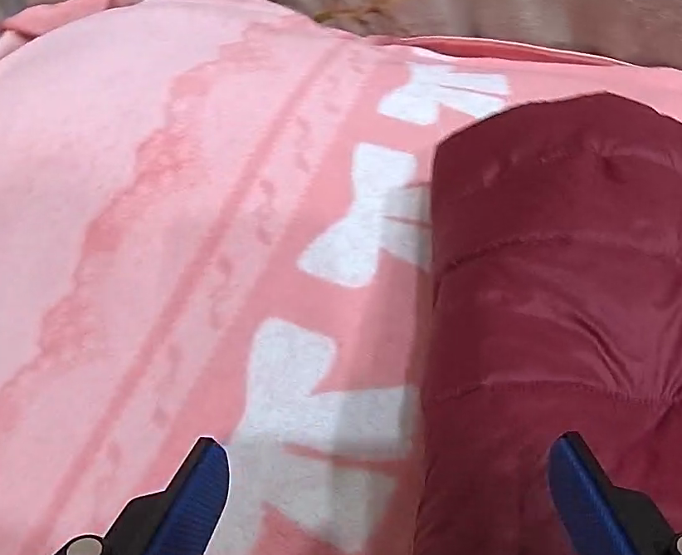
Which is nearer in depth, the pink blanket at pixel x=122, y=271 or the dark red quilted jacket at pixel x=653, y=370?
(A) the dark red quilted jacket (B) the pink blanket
(A)
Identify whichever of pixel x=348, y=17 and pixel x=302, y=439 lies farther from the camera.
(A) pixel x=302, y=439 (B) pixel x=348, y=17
(B)
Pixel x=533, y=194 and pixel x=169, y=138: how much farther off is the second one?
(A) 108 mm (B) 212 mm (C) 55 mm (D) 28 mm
(A)
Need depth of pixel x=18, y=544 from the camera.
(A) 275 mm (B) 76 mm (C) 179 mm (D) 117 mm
(C)
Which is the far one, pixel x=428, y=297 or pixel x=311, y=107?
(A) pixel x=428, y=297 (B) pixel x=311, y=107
(B)
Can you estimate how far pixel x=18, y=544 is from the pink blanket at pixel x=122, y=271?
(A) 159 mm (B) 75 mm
(A)
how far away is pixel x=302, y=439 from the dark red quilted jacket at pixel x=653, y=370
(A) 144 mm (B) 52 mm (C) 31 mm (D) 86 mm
(A)
